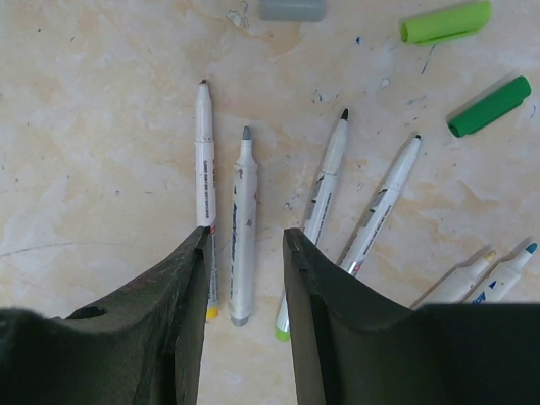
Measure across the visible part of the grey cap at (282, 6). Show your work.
Real size ≈ 3.1 cm
Edges: (259, 6), (325, 8)
Size in the image = √((325 - 259)² + (8 - 6)²) = 66 px
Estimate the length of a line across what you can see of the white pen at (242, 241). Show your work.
Real size ≈ 11.1 cm
Edges: (240, 327), (246, 127)
Size in the image = √((246 - 240)² + (327 - 127)²) = 200 px
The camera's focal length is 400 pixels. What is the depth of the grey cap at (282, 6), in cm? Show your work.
Depth = focal length × real size / size in the image = 400 × 3.1 / 66 = 18.8 cm
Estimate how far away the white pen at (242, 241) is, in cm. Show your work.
Depth = focal length × real size / size in the image = 400 × 11.1 / 200 = 22.2 cm
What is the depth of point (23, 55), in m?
0.201
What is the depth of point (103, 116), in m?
0.208
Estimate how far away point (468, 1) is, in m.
0.201
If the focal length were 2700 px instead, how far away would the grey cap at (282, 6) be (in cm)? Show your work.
Depth = focal length × real size / size in the image = 2700 × 3.1 / 66 = 126.8 cm
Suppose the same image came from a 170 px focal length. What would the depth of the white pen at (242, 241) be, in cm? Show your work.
Depth = focal length × real size / size in the image = 170 × 11.1 / 200 = 9.4 cm
